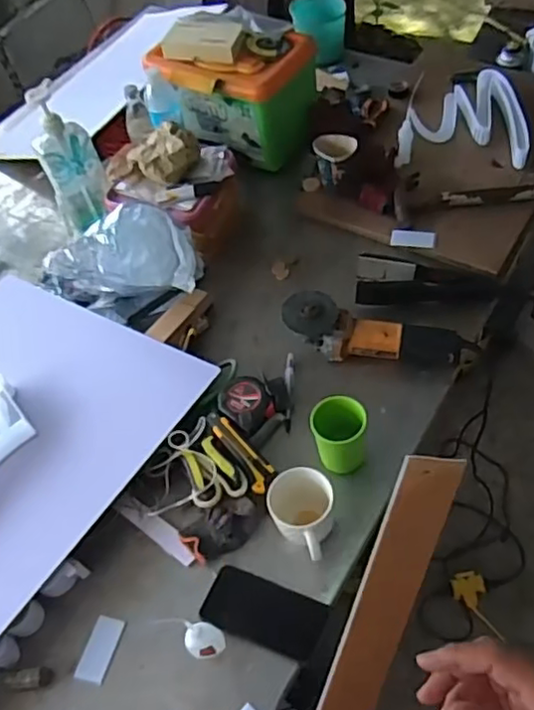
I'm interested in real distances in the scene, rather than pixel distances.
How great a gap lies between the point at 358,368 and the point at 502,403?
904 millimetres

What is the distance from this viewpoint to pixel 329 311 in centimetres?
97.1

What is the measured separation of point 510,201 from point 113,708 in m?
1.03

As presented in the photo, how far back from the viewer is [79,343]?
1.07m

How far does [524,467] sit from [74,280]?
1220 millimetres

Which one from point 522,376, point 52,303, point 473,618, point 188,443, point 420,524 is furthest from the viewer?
point 522,376

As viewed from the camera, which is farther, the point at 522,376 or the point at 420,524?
the point at 522,376

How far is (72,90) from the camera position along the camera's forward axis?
56.74 inches

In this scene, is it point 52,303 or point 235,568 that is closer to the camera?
point 235,568

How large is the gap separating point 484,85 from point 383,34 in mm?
1495

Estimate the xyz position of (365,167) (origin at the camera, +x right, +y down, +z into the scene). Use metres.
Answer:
(0.189, -0.350, 1.209)

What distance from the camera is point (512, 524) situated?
5.009ft

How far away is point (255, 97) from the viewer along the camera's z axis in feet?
3.94

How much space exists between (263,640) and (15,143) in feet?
4.07

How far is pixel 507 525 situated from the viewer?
1524mm

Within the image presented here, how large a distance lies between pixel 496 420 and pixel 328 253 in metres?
0.85

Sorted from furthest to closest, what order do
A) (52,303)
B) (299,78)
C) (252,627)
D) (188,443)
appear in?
1. (299,78)
2. (52,303)
3. (188,443)
4. (252,627)

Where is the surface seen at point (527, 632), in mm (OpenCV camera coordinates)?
(617, 658, 1365)

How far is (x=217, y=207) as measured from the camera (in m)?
1.16

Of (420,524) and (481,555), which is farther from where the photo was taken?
(481,555)

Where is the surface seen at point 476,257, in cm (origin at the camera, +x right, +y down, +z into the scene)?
(37.1, -17.0, 109.0)

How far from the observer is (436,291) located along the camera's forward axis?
105.3cm

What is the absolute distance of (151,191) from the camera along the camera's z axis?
116.3 cm
